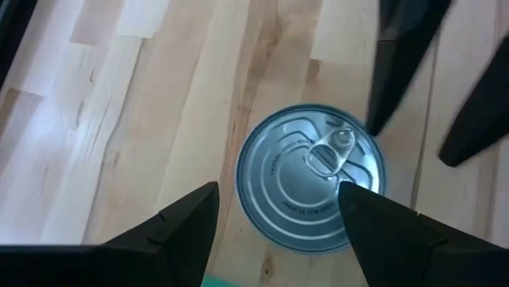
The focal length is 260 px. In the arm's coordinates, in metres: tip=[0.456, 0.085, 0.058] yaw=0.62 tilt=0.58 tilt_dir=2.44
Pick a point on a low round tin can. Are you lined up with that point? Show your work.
Low round tin can: at (310, 150)
Spot straight below the gripper: (285, 193)
Error right in the image ≈ 0.015 m
Error up in the image ≈ 0.023 m
Image right, in the arm's axes = (cos(yaw), sin(yaw)) = (cos(0.62), sin(0.62)) = (0.814, 0.581)
Image up, in the arm's axes = (-sin(yaw), cos(yaw)) = (-0.581, 0.814)
Move = error right × image right + error up × image up = 0.015 × (0.814, 0.581) + 0.023 × (-0.581, 0.814) = (-0.001, 0.027) m
New position = tip + move = (0.456, 0.085) + (-0.001, 0.027) = (0.455, 0.112) m
Length of the move = √((-0.001)² + 0.027²) = 0.027 m
Lined up (within 0.02 m)? 0.027 ≥ 0.02, so no
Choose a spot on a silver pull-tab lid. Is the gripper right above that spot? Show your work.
Silver pull-tab lid: at (328, 155)
Spot straight below the gripper: (285, 193)
Error right in the image ≈ 0.024 m
Error up in the image ≈ 0.020 m
Image right, in the arm's axes = (cos(yaw), sin(yaw)) = (cos(0.62), sin(0.62)) = (0.814, 0.581)
Image up, in the arm's axes = (-sin(yaw), cos(yaw)) = (-0.581, 0.814)
Move = error right × image right + error up × image up = 0.024 × (0.814, 0.581) + 0.020 × (-0.581, 0.814) = (0.008, 0.030) m
New position = tip + move = (0.456, 0.085) + (0.008, 0.030) = (0.464, 0.115) m
Length of the move = √(0.008² + 0.030²) = 0.031 m
Lined up (within 0.02 m)? 0.031 ≥ 0.02, so no
